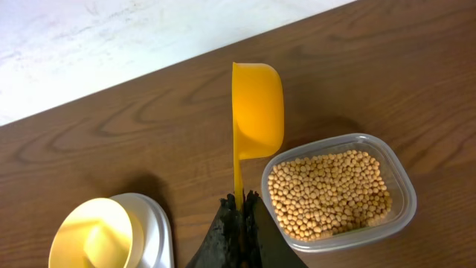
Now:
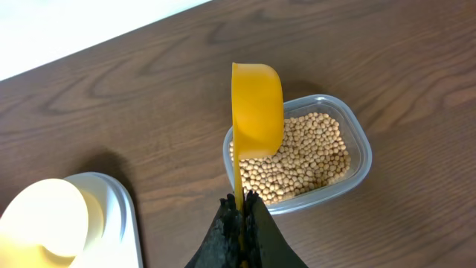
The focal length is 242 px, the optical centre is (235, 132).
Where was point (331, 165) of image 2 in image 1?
[370, 205]
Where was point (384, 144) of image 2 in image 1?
[429, 187]
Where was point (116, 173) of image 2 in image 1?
[156, 195]
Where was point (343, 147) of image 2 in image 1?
[384, 188]
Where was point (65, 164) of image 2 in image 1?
[111, 183]
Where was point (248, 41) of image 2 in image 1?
[286, 76]
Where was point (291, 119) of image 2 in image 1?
[329, 155]
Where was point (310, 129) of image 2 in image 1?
[348, 167]
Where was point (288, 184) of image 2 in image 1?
[326, 222]
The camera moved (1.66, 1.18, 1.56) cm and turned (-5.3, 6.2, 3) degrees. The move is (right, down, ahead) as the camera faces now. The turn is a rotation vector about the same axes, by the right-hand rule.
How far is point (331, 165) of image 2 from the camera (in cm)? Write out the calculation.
Same point in image 1: (370, 205)
Lens distortion: small
With the camera's turn undone = (370, 205) rotated by (5.3, -6.2, -3) degrees = (338, 172)
Disparity in x = 338 - 331 = 7 px, too small to triangulate
Depth ≈ 30.1 cm
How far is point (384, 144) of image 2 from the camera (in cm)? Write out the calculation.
Same point in image 1: (429, 187)
Lens distortion: small
With the camera's turn undone = (429, 187) rotated by (5.3, -6.2, -3) degrees = (389, 152)
Disparity in y = 152 - 144 = 8 px, too small to triangulate
Depth ≈ 33.3 cm
